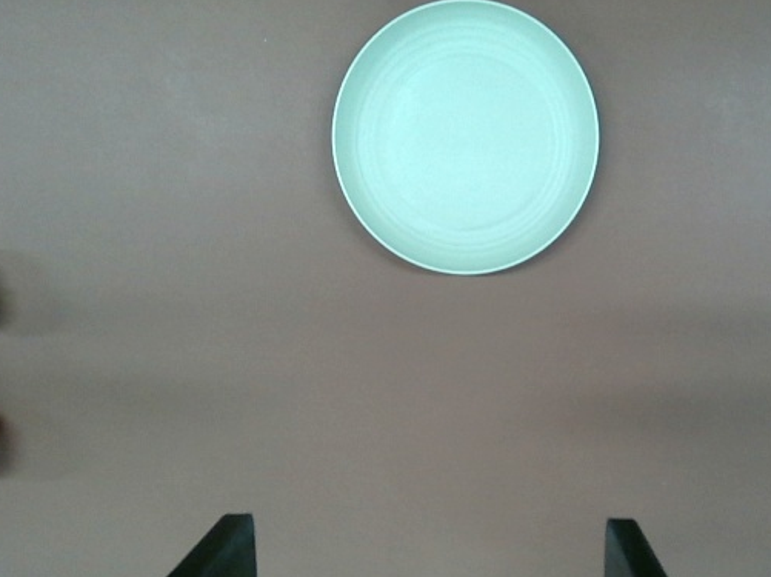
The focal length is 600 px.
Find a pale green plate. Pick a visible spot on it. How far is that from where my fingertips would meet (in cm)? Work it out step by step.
Where the fingertips would meet: pixel (435, 531), depth ≈ 16.4 cm
Pale green plate: pixel (465, 136), depth ≈ 52.1 cm
Ahead = object depth - fingertip depth = 52.1 - 16.4 = 35.7 cm
Right of the fingertips ≈ 0.3 cm
Down from the fingertips ≈ -21.6 cm
Straight-line distance = √(ahead² + right² + down²) = √(35.7² + 0.3² + (-21.6)²) = 41.7 cm
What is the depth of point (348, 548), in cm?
60.7
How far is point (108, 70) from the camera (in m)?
0.52
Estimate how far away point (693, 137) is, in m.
0.52
